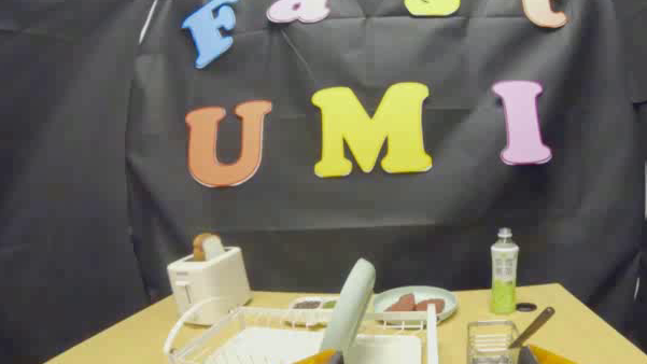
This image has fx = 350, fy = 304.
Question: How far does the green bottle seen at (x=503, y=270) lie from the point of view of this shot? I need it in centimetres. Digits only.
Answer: 64.8

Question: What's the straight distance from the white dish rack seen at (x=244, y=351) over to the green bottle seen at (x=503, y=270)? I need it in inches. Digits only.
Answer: 22.5

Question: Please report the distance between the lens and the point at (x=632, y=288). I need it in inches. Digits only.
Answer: 30.3

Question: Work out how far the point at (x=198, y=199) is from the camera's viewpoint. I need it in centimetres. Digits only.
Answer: 112.0

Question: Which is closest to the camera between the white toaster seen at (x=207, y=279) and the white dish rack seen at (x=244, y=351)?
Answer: white dish rack

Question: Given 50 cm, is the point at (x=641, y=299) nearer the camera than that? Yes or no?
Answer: No.

